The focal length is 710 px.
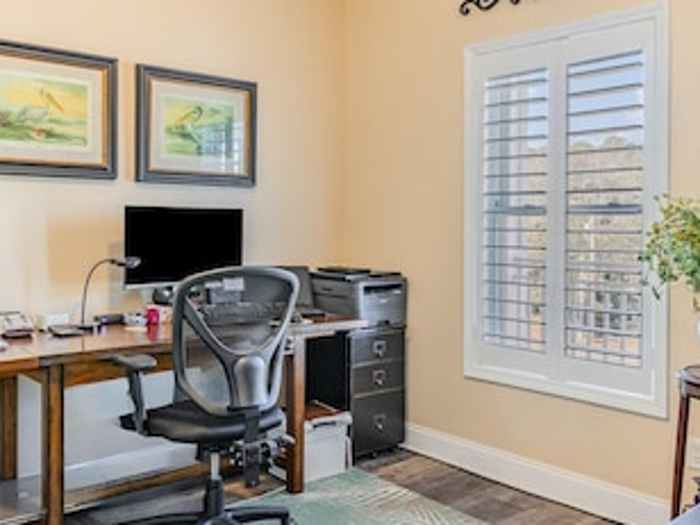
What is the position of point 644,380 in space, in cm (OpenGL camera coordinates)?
(125, -50, -309)

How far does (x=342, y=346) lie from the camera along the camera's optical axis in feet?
12.6

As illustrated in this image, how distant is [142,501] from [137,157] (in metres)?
1.63

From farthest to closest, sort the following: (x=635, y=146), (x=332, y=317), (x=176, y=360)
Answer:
(x=332, y=317)
(x=635, y=146)
(x=176, y=360)

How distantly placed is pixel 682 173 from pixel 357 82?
204cm

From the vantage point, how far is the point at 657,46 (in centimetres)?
301

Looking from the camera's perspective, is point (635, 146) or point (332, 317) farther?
point (332, 317)

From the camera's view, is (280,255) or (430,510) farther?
(280,255)

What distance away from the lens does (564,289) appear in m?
3.36

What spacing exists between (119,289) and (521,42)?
230 centimetres

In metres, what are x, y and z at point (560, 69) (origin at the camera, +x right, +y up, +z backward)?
(0.97, 0.90, -3.34)

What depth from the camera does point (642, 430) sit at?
3.09 meters

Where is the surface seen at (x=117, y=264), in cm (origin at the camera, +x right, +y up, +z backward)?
(-112, -1, -336)

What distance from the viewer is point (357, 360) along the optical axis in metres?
3.84

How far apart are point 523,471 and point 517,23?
7.14 feet

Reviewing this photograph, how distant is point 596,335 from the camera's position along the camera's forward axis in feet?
10.6

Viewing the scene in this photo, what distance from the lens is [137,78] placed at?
11.3ft

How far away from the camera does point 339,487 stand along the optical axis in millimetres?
3432

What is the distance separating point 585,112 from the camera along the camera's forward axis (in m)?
3.25

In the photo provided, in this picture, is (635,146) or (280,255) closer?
(635,146)

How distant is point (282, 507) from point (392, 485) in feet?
2.10

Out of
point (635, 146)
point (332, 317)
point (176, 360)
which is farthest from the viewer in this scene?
point (332, 317)

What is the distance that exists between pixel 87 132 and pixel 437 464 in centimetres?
245
